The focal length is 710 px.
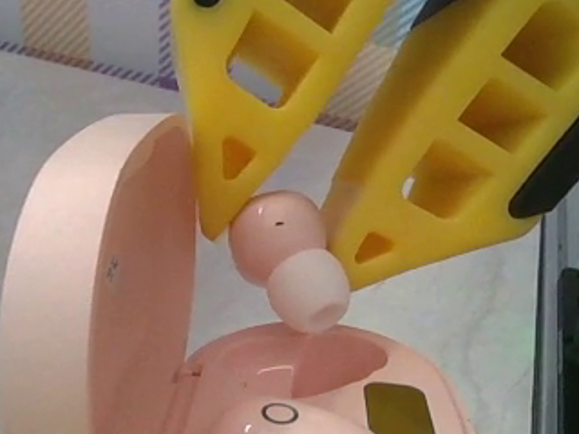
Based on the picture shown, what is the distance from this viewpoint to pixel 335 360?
0.355 ft

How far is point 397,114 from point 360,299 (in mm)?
412

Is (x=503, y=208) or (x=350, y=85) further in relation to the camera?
(x=350, y=85)

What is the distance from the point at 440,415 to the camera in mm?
90

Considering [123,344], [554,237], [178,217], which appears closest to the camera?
[123,344]

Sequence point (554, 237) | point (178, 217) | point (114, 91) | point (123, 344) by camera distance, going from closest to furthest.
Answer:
point (123, 344) → point (178, 217) → point (554, 237) → point (114, 91)

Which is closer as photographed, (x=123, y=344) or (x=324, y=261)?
(x=123, y=344)

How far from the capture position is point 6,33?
870mm

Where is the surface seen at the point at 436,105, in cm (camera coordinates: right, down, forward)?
(2.1, -1.5, 9.9)

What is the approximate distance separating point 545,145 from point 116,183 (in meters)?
0.064

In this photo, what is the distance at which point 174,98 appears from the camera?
75.4 centimetres

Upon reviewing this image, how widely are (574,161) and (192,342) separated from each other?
38.0cm

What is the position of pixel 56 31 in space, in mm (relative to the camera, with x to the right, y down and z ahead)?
(-271, -215, 850)

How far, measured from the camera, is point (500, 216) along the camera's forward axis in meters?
0.104

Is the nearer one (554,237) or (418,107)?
(418,107)

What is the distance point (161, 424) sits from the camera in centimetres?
8.4

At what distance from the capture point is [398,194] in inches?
4.07

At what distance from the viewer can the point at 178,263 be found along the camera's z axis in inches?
3.95

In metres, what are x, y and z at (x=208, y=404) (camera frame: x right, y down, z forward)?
(-0.010, 0.024, 0.089)

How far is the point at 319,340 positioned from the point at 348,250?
15 millimetres

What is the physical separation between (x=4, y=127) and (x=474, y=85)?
0.643 metres

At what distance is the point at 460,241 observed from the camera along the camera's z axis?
10.6cm

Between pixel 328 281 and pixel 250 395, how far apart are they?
0.019m
